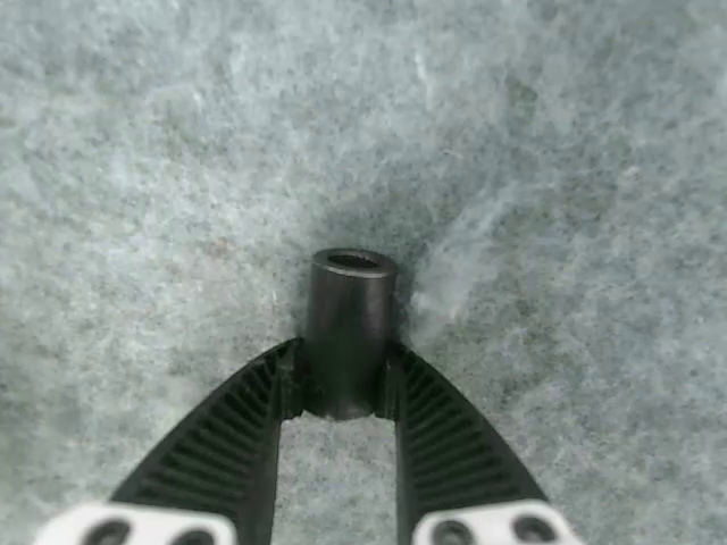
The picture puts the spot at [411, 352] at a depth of 11.5cm.
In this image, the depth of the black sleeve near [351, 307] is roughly 10.5cm.
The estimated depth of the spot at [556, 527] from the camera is 7.3cm.
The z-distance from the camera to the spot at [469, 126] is 11.0cm.
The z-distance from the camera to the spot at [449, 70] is 10.7cm.
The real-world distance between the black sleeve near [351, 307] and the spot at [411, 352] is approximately 2.0cm.
